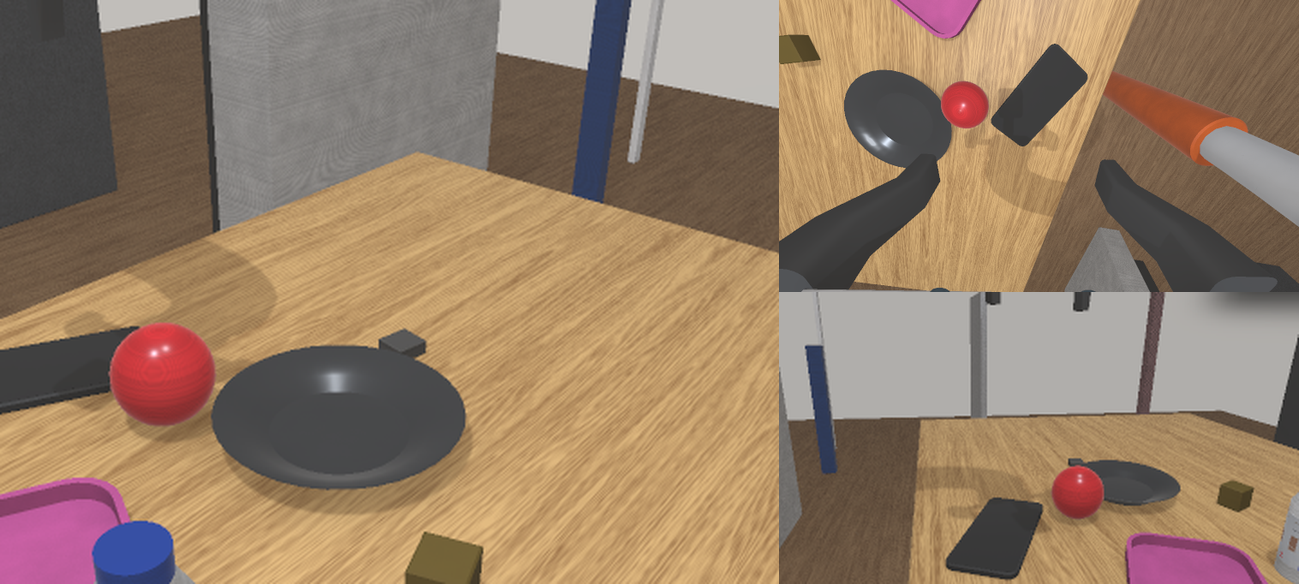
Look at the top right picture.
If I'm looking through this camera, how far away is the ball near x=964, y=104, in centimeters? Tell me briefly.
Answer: The camera is 28.4 cm from the ball near x=964, y=104.
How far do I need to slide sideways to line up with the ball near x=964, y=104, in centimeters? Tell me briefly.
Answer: About 7.4 cm left, I think.
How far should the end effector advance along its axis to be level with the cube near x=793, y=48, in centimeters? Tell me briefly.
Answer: 21.8 cm ahead.
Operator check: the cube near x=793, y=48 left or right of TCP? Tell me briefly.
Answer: The answer is left.
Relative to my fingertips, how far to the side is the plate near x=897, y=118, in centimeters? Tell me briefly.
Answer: About 20.2 cm left.
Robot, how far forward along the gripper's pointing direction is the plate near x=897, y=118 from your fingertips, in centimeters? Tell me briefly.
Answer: 24.4 cm or so.
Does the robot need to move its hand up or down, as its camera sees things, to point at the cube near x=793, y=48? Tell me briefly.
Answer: Move up in the image.
